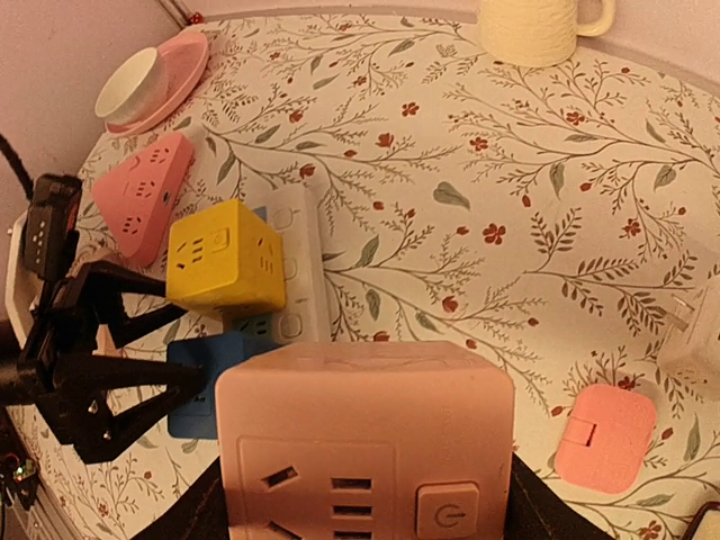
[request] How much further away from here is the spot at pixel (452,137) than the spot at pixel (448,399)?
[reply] 0.234 metres behind.
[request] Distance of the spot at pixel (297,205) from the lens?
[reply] Depth: 0.285 metres.
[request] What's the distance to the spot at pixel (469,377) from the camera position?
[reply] 0.066 metres from the camera.
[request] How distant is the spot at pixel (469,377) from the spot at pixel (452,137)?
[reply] approx 0.272 metres
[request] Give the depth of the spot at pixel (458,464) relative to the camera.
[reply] About 0.065 metres.
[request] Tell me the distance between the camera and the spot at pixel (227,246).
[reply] Estimated at 0.217 metres.
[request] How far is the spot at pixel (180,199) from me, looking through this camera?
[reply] I'd say 0.375 metres.
